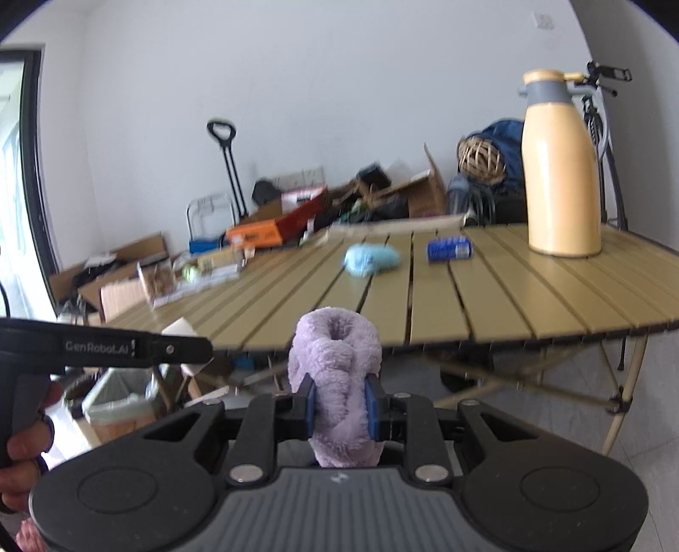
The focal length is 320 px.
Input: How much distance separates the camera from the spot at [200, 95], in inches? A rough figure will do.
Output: 48 in or so.
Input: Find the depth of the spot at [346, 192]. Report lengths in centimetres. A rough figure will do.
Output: Maybe 120 cm.
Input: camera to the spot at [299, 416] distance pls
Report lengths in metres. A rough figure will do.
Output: The depth is 0.09 m.
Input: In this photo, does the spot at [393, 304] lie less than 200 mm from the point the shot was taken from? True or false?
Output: False.
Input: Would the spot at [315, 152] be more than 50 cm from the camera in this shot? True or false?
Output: True.
